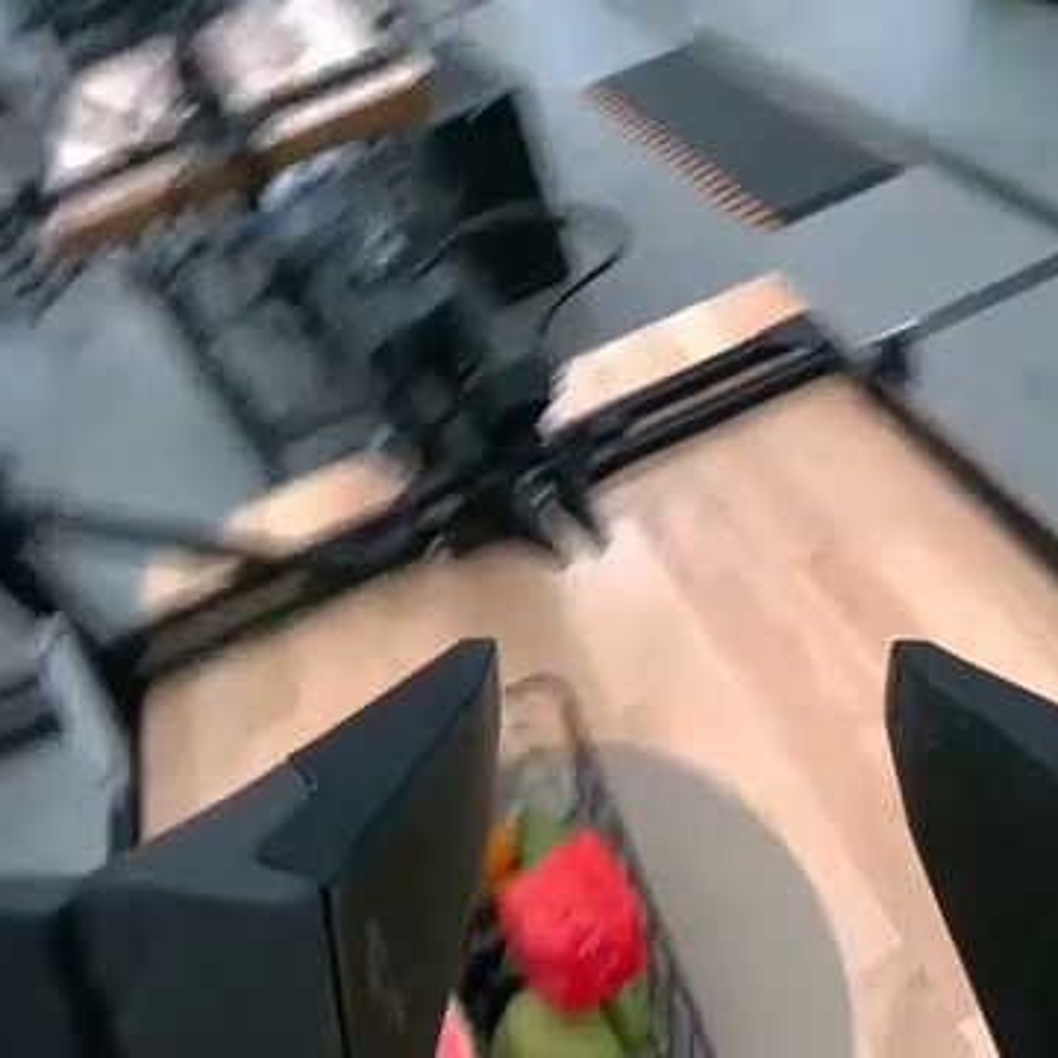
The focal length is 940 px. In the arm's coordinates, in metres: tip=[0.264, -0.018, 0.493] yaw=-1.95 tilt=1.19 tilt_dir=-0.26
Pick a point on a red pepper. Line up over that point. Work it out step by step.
Red pepper: pixel (571, 912)
Spot straight below the gripper: below the picture
Gap right in the picture ≈ -0.127 m
Gap up in the picture ≈ 0.149 m
Picture right, in the arm's axes = (cos(yaw), sin(yaw)) = (cos(-1.95), sin(-1.95)) = (-0.370, -0.929)
Picture up, in the arm's axes = (-sin(yaw), cos(yaw)) = (0.929, -0.370)
Move = gap right × picture right + gap up × picture up = -0.127 × (-0.370, -0.929) + 0.149 × (0.929, -0.370) = (0.185, 0.063) m
Goal = tip + move = (0.264, -0.018) + (0.185, 0.063) = (0.449, 0.045) m
Distance to move = √(0.185² + 0.063²) = 0.195 m
Already lined up (within 0.02 m)? 0.195 ≥ 0.02, so no
